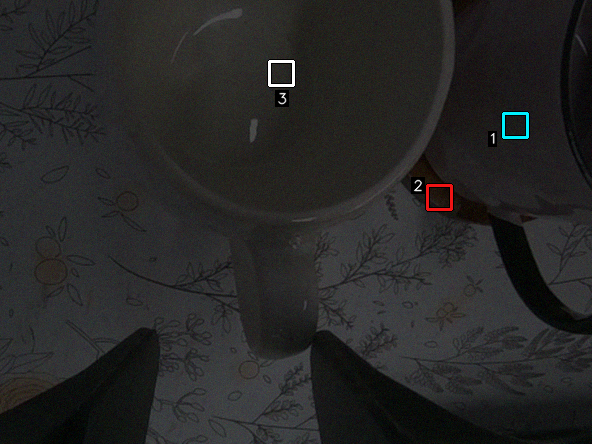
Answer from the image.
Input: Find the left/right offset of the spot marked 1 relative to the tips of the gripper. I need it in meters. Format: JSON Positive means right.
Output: {"right_m": 0.079}
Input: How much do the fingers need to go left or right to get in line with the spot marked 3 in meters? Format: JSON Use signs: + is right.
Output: {"right_m": 0.018}
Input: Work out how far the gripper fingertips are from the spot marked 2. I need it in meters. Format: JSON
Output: {"estimate_m": 0.115}
